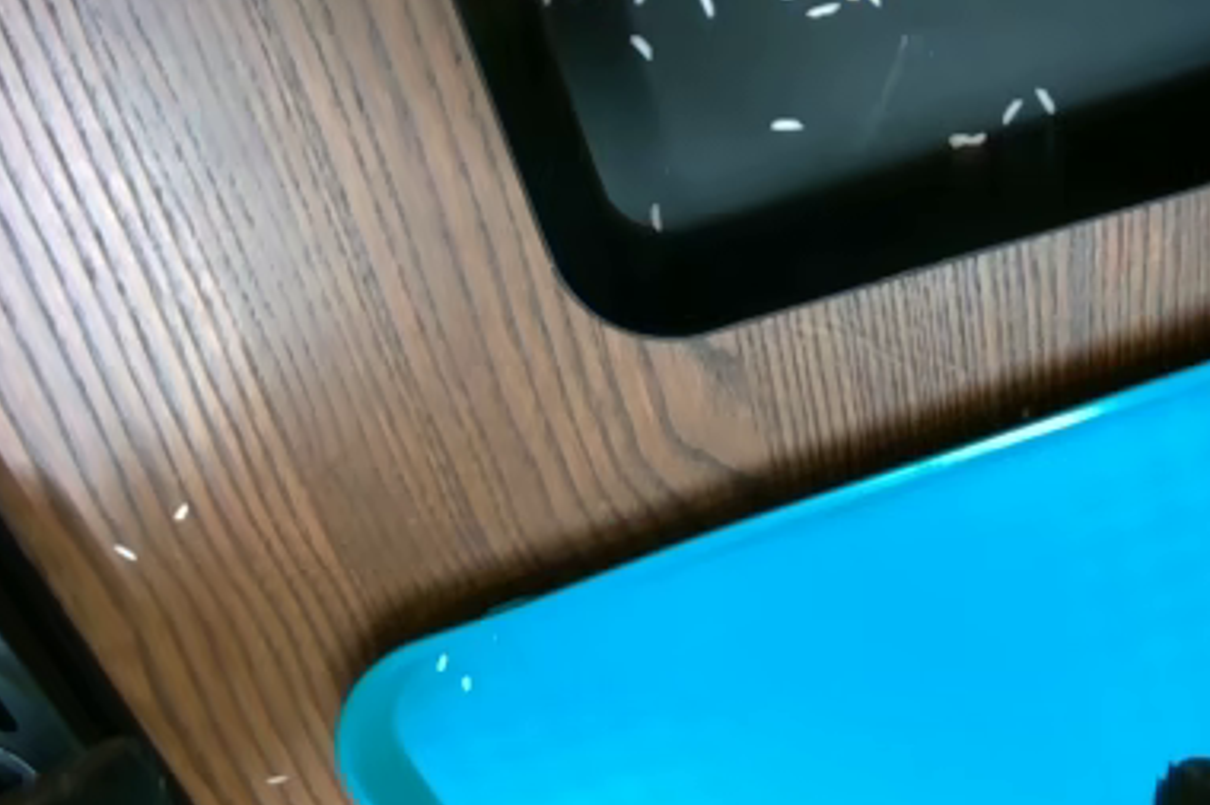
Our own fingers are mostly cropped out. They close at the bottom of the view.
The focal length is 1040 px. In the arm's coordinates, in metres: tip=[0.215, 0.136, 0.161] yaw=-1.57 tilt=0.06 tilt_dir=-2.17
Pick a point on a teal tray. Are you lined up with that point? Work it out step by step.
Teal tray: pixel (756, 777)
Where the gripper would land: (627, 250)
Gap right in the image: about 0.040 m
Gap up in the image: about -0.179 m
Image right, in the arm's axes = (cos(yaw), sin(yaw)) = (cos(-1.57), sin(-1.57)) = (0.001, -1.000)
Image up, in the arm's axes = (-sin(yaw), cos(yaw)) = (1.000, 0.001)
Move = gap right * image right + gap up * image up = 0.040 * (0.001, -1.000) + (-0.179) * (1.000, 0.001) = (-0.179, -0.040) m
Target = tip + move = (0.215, 0.136) + (-0.179, -0.040) = (0.036, 0.096) m
Length of the move = sqrt((-0.179)^2 + (-0.040)^2) = 0.183 m
Lined up (within 0.02 m)? 0.183 >= 0.02, so no
